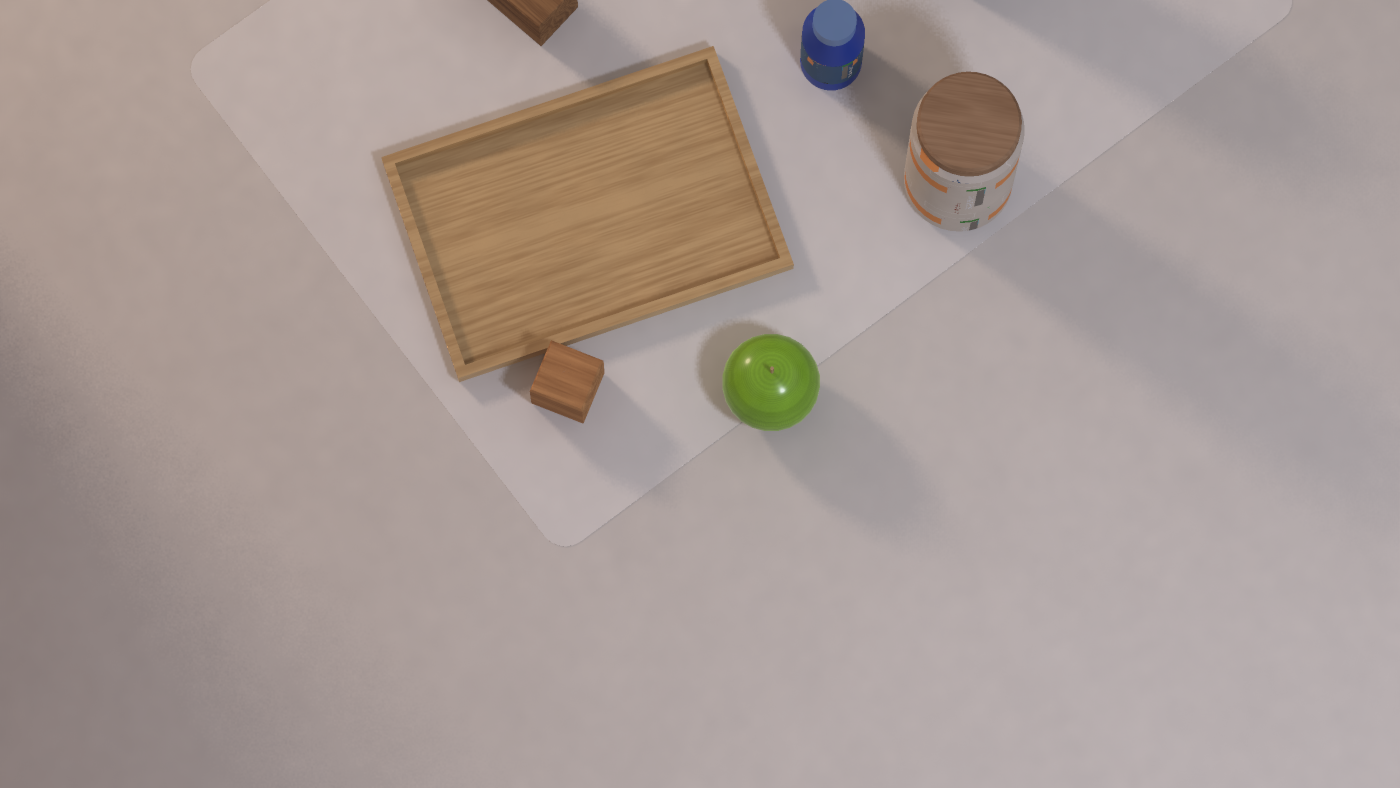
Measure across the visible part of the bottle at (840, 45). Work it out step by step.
Actual size ≈ 4.3 cm
Edges: (801, 42), (863, 48)
Size in pixels = √((863 − 801)² + (48 − 42)²) = 62 px
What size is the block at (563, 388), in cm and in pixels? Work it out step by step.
Actual size ≈ 4.5 cm
Edges: (555, 411), (579, 351)
Size in pixels = √((579 − 555)² + (411 − 351)²) = 65 px
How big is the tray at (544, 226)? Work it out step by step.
Actual size ≈ 24.6 cm
Edges: (420, 269), (753, 156)
Size in pixels = √((753 − 420)² + (269 − 156)²) = 352 px
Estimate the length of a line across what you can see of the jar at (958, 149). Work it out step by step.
Actual size ≈ 7.5 cm
Edges: (909, 138), (1017, 163)
Size in pixels = √((1017 − 909)² + (163 − 138)²) = 111 px
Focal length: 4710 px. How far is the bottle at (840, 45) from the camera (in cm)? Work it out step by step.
Depth = focal length × actual size ÷ size in pixels = 4710 × 4.3 ÷ 62 = 326.7 cm
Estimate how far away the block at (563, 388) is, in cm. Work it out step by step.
Depth = focal length × actual size ÷ size in pixels = 4710 × 4.5 ÷ 65 = 326.1 cm
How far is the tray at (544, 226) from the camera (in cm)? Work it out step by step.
Depth = focal length × actual size ÷ size in pixels = 4710 × 24.6 ÷ 352 = 329.2 cm
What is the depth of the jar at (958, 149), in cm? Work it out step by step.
Depth = focal length × actual size ÷ size in pixels = 4710 × 7.5 ÷ 111 = 318.2 cm
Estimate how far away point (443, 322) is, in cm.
326.2
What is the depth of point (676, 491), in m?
3.247
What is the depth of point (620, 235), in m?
3.286
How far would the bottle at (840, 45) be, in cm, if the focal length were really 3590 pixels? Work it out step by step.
Depth = focal length × actual size ÷ size in pixels = 3590 × 4.3 ÷ 62 = 249.0 cm
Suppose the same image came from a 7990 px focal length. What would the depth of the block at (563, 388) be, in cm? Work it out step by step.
Depth = focal length × actual size ÷ size in pixels = 7990 × 4.5 ÷ 65 = 553.2 cm
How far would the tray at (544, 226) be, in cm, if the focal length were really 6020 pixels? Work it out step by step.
Depth = focal length × actual size ÷ size in pixels = 6020 × 24.6 ÷ 352 = 420.7 cm
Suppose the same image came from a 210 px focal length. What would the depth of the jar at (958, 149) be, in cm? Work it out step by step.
Depth = focal length × actual size ÷ size in pixels = 210 × 7.5 ÷ 111 = 14.2 cm
